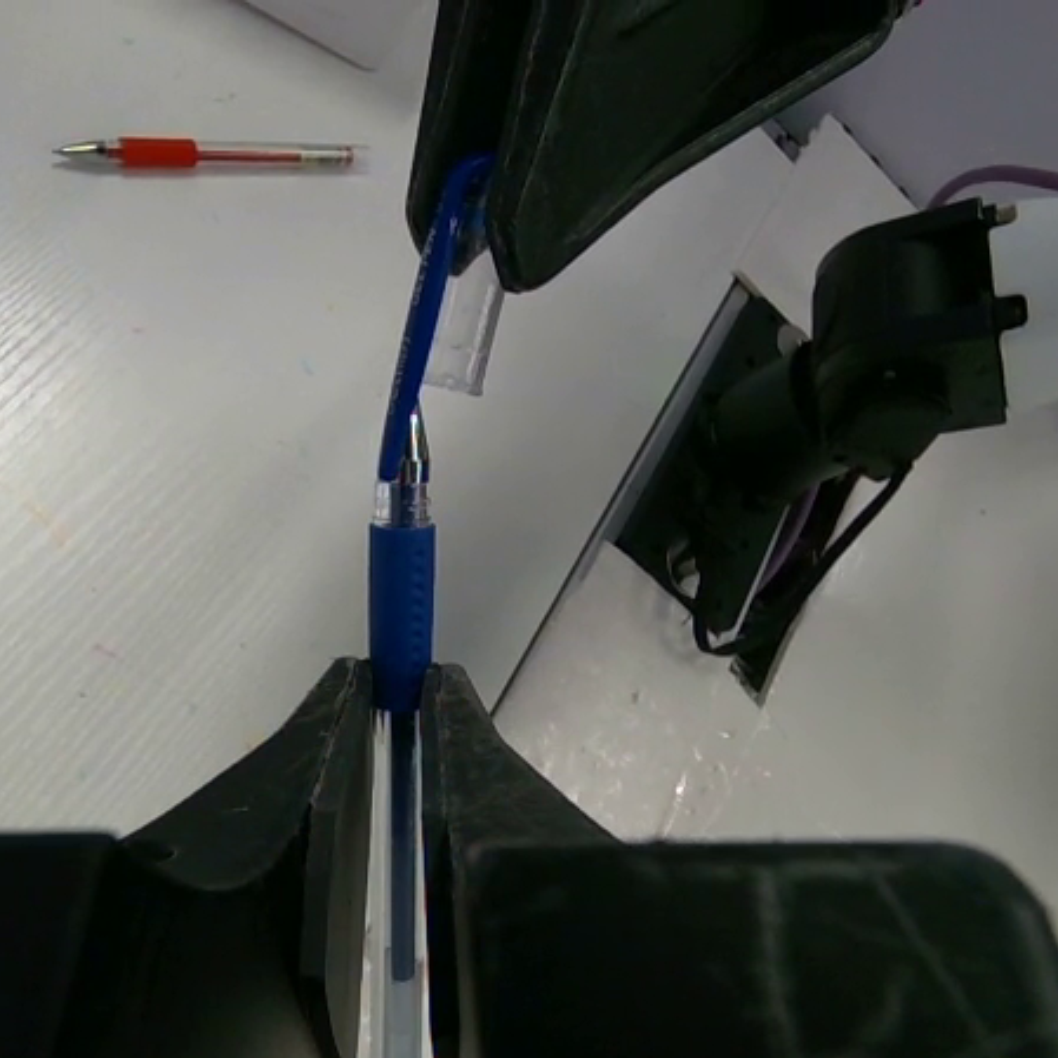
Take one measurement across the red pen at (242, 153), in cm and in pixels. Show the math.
True size ≈ 12.7 cm
Endpoints: (55, 153), (359, 153)
Apparent size = 359 - 55 = 304 px
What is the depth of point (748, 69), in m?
0.144
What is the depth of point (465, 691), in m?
0.129
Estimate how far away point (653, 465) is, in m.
0.448
